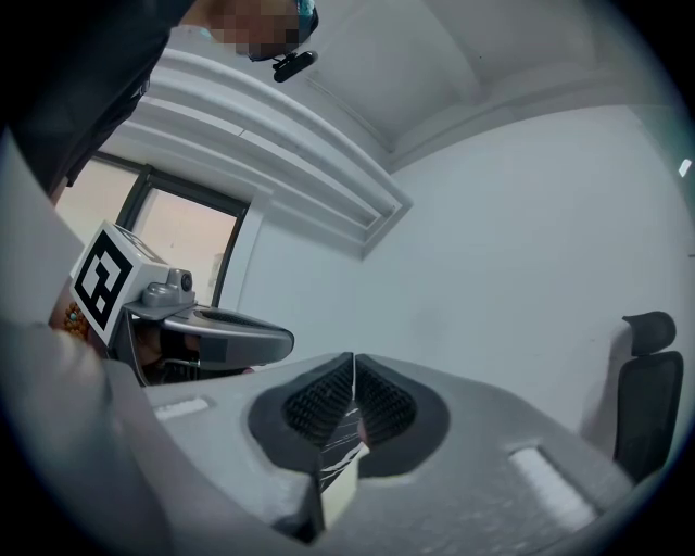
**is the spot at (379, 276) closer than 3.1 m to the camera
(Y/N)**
Y

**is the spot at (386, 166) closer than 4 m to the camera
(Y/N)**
Y

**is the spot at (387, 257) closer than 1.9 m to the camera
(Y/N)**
Y

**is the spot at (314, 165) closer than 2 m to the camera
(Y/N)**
Y

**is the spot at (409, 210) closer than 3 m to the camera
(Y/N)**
Y

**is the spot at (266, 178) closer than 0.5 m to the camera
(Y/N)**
N

